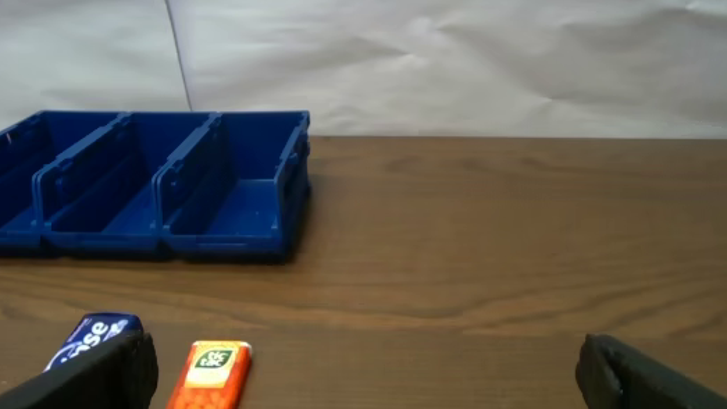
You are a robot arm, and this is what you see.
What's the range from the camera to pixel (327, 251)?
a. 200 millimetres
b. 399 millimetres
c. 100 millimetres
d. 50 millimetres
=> b.
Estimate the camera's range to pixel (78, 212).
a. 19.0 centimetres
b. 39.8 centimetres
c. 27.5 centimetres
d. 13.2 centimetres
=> b.
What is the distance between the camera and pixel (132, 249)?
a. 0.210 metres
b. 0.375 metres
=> b.
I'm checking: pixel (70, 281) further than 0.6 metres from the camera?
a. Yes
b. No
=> b.
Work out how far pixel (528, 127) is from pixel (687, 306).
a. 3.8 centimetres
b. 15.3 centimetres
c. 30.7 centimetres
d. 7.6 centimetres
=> c.
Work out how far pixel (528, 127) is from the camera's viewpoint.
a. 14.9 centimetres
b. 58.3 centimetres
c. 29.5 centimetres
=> b.
